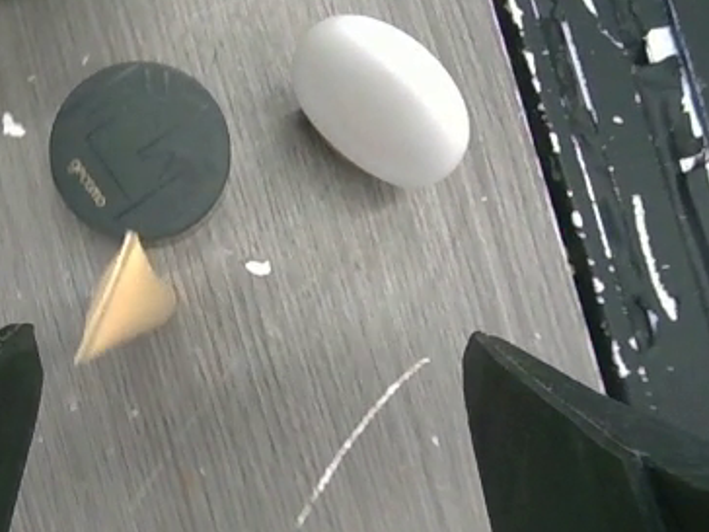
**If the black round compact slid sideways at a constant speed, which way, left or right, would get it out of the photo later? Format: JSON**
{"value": "right"}

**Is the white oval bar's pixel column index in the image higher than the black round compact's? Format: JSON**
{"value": "yes"}

